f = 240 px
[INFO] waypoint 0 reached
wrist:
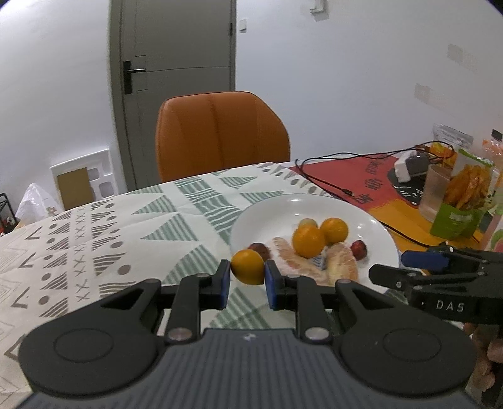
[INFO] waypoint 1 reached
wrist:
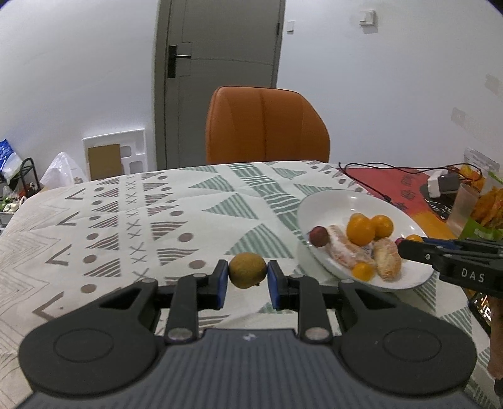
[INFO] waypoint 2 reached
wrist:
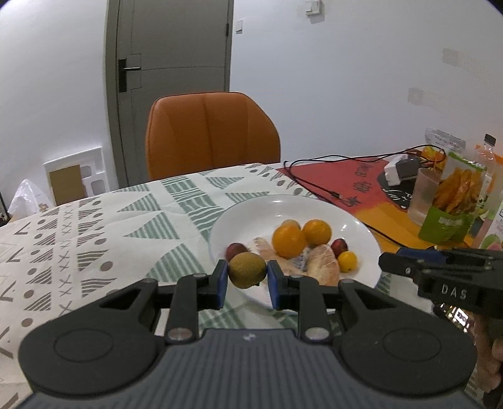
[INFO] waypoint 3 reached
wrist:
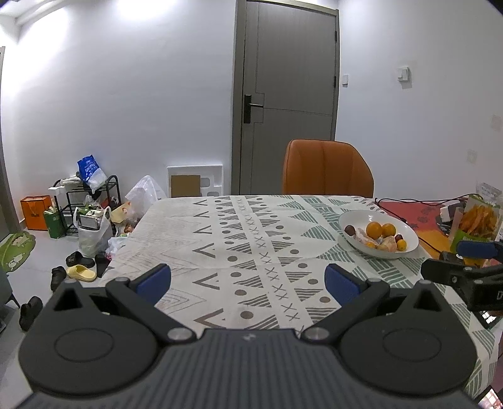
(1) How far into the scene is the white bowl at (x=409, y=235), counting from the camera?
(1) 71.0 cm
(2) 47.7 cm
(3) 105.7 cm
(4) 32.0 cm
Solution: (2)
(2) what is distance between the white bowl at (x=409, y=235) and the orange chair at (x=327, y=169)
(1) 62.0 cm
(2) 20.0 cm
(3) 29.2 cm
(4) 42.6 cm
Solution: (1)
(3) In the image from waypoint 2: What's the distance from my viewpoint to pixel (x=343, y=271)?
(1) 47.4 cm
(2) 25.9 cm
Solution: (2)
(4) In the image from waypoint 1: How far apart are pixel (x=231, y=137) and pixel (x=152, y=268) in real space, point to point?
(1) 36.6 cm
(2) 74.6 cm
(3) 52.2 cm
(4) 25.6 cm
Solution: (3)
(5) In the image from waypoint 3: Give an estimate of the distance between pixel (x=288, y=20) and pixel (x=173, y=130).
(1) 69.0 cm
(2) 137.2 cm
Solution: (2)
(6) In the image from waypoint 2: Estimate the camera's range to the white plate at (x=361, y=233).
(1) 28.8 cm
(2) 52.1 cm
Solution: (1)
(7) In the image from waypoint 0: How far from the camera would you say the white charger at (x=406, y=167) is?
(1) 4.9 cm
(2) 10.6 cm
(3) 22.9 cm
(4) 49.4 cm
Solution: (4)
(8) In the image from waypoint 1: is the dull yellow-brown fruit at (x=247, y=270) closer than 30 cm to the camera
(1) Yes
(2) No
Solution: (1)
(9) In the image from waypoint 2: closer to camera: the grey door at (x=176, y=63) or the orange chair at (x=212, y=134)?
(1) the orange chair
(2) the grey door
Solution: (1)
